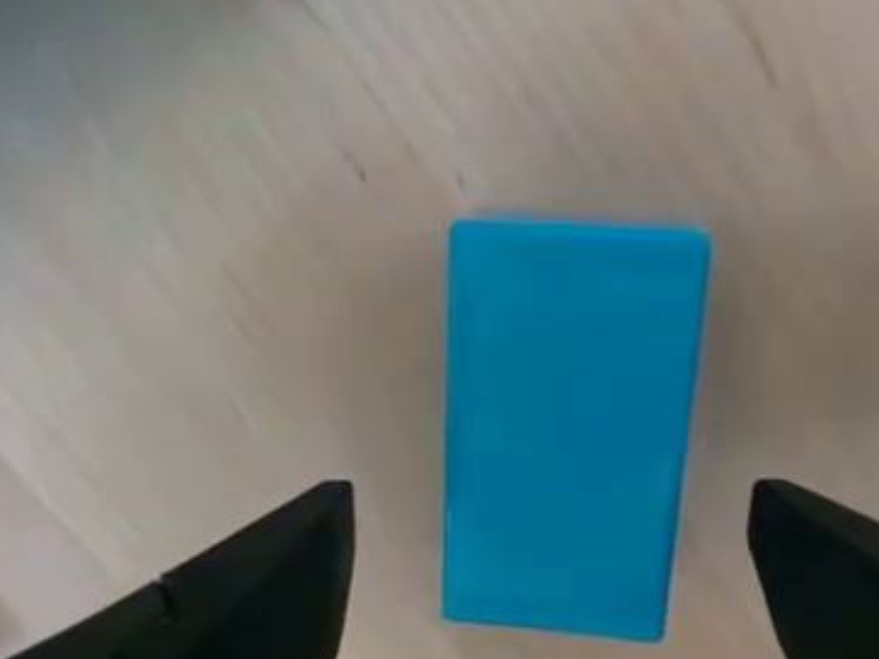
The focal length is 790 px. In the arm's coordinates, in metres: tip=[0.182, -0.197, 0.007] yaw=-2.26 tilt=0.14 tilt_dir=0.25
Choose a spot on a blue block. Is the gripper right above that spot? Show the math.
Blue block: pixel (572, 422)
Going straight down, the gripper lands at: (566, 512)
Error right in the image ≈ 0.000 m
Error up in the image ≈ 0.013 m
Image right, in the arm's axes = (cos(yaw), sin(yaw)) = (cos(-2.26), sin(-2.26)) = (-0.636, -0.772)
Image up, in the arm's axes = (-sin(yaw), cos(yaw)) = (0.772, -0.636)
Move = error right × image right + error up × image up = 0.000 × (-0.636, -0.772) + 0.013 × (0.772, -0.636) = (0.010, -0.008) m
Goal = tip + move = (0.182, -0.197) + (0.010, -0.008) = (0.192, -0.205) m
Length of the move = √(0.010² + (-0.008)²) = 0.013 m
Lined up (within 0.02 m)? 0.013 < 0.02, so yes
